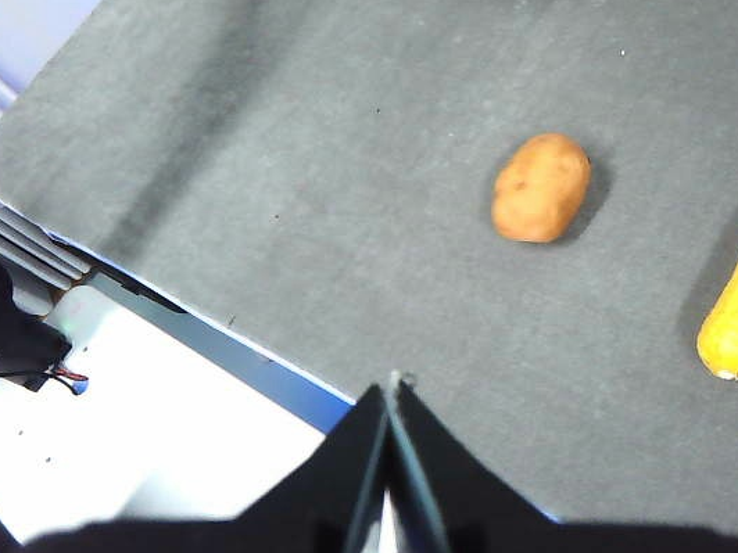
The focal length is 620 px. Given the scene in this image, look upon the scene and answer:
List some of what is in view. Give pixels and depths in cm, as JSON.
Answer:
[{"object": "table", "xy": [353, 197], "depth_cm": 56.8}]

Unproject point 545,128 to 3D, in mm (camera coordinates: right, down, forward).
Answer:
(149, -125, 523)

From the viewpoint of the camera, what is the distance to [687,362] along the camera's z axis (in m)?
0.397

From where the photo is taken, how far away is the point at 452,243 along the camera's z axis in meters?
0.506

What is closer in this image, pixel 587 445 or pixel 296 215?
pixel 587 445

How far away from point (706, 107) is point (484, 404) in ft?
0.937

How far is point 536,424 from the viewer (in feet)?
1.363

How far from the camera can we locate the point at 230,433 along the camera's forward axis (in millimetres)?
499

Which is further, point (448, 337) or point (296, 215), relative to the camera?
point (296, 215)

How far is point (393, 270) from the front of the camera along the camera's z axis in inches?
20.29

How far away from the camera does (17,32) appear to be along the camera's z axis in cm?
141.4

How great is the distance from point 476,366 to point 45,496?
376mm

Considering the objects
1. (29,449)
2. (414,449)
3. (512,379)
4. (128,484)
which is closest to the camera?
(414,449)

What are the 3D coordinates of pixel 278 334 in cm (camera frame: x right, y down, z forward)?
(-7.6, 4.9, 52.8)

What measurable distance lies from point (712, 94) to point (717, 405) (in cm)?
24.7

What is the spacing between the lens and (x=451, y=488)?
3.42 inches

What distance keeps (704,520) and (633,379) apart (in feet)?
0.298

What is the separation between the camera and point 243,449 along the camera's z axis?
488 millimetres
